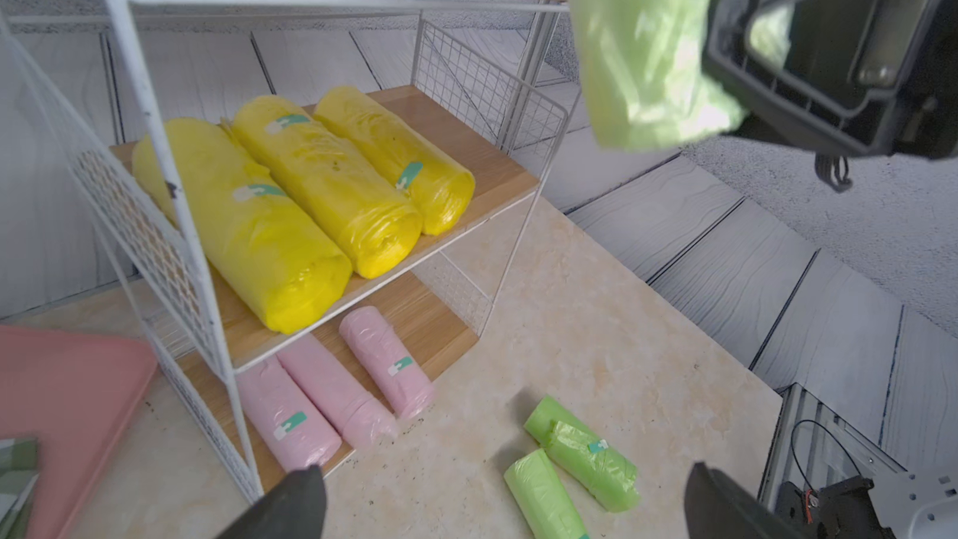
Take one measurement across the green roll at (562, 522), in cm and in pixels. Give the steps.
Real span ~ 4.8 cm
Endpoints: (535, 537), (578, 514)
Span in pixels = sqrt((578 - 535)**2 + (537 - 514)**2) = 49 px
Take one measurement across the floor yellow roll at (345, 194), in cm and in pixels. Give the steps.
Real span ~ 13.9 cm
Endpoints: (258, 97), (402, 258)
Span in pixels = sqrt((402 - 258)**2 + (258 - 97)**2) = 216 px
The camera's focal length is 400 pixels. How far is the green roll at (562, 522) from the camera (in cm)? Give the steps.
Distance = focal length * real span / span in pixels = 400 * 4.8 / 49 = 39.2 cm
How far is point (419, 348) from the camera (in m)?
0.506
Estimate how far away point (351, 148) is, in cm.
26.8
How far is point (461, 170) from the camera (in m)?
0.281
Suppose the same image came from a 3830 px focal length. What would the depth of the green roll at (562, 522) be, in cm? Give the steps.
Distance = focal length * real span / span in pixels = 3830 * 4.8 / 49 = 375.2 cm
